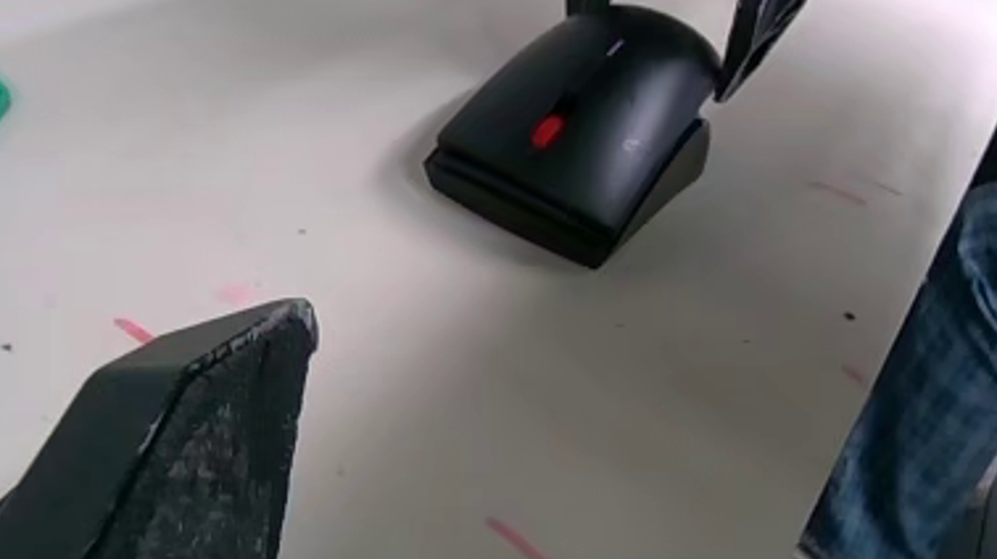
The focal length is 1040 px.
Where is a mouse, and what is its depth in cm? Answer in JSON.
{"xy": [581, 138], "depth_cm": 27.5}
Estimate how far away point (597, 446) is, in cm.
21.2
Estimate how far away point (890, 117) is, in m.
0.407
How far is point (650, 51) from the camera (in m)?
0.308
